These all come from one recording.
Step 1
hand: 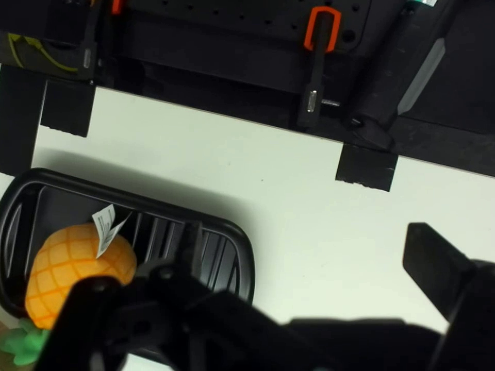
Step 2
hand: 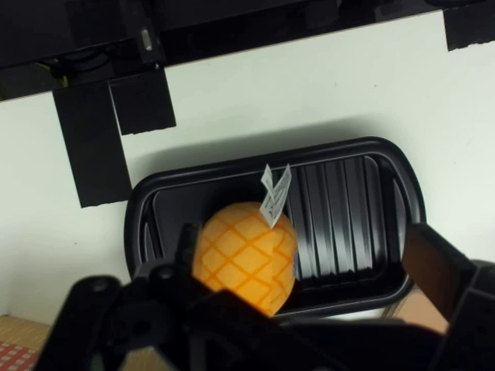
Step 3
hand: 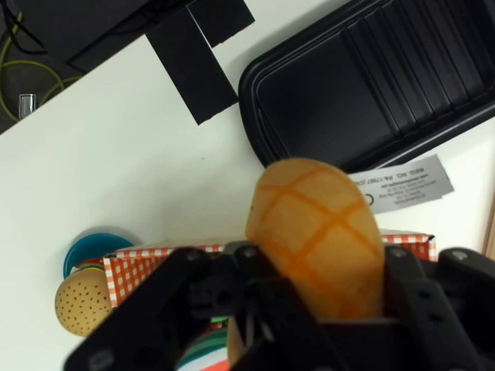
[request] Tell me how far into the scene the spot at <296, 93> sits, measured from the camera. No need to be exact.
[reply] 38 centimetres.
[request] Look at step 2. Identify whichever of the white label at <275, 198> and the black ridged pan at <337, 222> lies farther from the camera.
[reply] The black ridged pan is the more distant one.
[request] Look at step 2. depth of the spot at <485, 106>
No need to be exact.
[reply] 35 centimetres, roughly.
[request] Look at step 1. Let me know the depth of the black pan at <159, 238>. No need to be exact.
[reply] I'd say 37 centimetres.
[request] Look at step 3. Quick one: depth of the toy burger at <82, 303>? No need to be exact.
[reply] About 36 centimetres from the camera.
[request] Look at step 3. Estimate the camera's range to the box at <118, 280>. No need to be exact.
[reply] About 33 centimetres from the camera.
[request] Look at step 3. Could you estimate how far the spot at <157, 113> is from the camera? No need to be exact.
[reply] I'd estimate 39 centimetres.
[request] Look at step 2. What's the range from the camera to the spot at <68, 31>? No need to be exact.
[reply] It's about 35 centimetres away.
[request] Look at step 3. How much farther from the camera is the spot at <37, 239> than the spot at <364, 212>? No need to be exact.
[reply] Roughly 29 centimetres.
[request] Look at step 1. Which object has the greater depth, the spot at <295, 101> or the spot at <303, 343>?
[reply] The spot at <295, 101> is the more distant one.
